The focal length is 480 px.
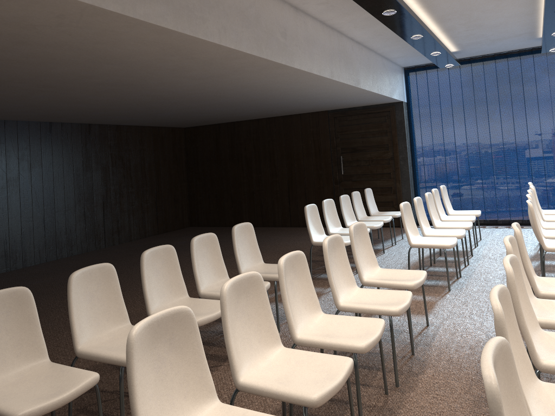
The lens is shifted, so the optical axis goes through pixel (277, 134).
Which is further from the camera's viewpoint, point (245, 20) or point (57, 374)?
point (245, 20)

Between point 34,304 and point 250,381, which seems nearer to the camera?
point 250,381

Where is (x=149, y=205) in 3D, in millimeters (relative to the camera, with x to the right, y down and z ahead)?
(-2851, 1577, 10564)

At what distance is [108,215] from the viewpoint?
31.3ft

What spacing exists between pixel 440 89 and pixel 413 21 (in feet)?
13.7

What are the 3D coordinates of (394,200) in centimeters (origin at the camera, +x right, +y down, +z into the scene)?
(230, 129, 936)

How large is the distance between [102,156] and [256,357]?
26.1 ft

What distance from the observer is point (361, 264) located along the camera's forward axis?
397 cm

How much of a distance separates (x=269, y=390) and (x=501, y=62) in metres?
8.13

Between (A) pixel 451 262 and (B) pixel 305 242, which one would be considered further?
(B) pixel 305 242

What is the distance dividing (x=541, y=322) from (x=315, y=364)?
1.35 metres

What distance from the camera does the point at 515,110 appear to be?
8542 millimetres

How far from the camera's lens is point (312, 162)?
10174 mm

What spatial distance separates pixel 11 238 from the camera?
7759mm

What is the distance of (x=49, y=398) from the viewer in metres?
2.18

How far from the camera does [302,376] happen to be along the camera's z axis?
225 centimetres

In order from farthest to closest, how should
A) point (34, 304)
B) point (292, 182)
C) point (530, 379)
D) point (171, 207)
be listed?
1. point (171, 207)
2. point (292, 182)
3. point (34, 304)
4. point (530, 379)

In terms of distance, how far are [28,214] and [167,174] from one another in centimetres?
352

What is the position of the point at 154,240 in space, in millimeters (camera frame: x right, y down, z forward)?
(-2577, 2207, 9928)

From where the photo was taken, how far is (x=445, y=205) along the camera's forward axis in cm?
733

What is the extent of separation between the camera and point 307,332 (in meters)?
2.78

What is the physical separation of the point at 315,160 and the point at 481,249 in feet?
13.5

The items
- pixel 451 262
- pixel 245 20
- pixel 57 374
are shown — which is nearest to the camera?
pixel 57 374
